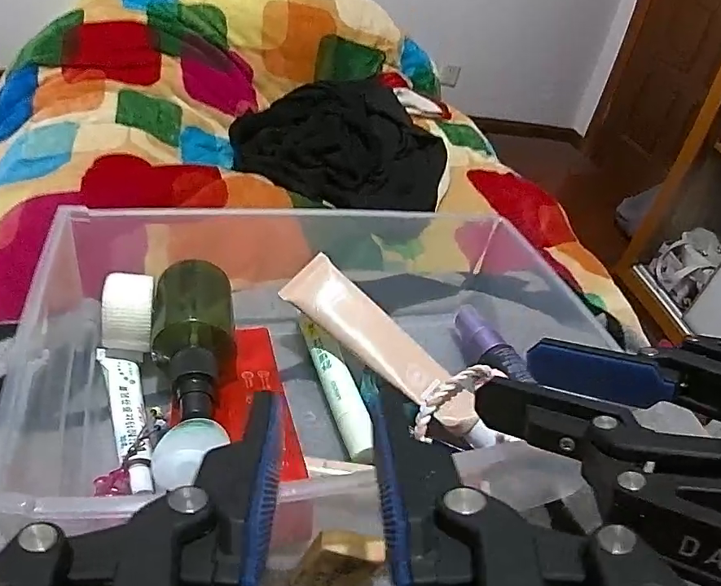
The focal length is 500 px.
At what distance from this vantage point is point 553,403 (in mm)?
133

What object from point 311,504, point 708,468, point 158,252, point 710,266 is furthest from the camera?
point 710,266

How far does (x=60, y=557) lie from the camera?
0.192ft

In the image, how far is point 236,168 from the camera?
62.3 centimetres

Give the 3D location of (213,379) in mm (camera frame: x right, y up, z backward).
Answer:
(-59, -35, -193)

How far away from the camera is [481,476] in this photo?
15.6 cm

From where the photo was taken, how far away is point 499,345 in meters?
0.263

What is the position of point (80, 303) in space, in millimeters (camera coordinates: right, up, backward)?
(-136, -6, -217)

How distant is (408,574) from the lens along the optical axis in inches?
2.69

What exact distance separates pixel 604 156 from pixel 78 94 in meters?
2.176

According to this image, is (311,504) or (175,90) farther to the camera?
(175,90)

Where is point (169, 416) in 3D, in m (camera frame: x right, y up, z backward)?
(-0.085, -0.056, -0.207)

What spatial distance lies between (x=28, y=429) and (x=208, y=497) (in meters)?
0.090

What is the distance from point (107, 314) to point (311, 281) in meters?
0.099

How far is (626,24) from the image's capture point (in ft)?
5.821

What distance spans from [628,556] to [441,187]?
0.622m

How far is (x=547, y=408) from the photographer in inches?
5.30

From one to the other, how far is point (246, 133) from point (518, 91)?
1694 millimetres

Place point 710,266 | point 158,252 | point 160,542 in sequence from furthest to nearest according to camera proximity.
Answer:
1. point 710,266
2. point 158,252
3. point 160,542

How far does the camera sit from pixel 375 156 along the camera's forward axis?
2.161 ft

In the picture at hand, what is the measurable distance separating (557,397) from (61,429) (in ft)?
0.575

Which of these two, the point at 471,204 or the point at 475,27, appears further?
the point at 475,27

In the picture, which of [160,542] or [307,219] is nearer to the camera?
[160,542]
